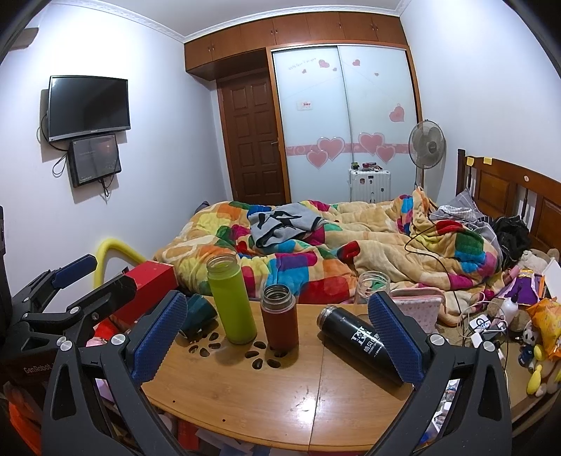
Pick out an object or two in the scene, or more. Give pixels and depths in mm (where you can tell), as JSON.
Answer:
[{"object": "black flask", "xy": [358, 342], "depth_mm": 305}, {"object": "pink pouch", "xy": [417, 309], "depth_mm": 487}, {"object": "clear glass jar", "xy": [372, 286]}]

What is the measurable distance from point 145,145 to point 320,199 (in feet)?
6.079

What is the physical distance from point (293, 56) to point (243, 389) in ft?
8.501

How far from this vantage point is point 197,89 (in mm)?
2230

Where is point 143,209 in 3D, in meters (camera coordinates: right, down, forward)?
(-1.090, -0.193, 1.556)

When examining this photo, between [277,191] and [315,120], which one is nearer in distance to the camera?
[315,120]

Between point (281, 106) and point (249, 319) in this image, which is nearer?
point (249, 319)

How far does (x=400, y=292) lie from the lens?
0.535 metres

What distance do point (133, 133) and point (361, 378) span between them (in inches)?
78.56

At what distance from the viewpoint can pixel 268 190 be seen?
9.897ft

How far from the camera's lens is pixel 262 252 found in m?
0.958

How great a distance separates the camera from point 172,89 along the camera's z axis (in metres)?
1.759

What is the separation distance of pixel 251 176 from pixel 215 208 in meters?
1.838

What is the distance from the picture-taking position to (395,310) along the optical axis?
89 millimetres

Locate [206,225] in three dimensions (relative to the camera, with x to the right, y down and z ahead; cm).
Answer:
(-38.7, -4.4, 117.6)

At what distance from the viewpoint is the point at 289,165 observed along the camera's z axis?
227.6 cm

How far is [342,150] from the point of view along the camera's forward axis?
2.076 m

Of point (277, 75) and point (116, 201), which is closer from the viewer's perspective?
point (116, 201)
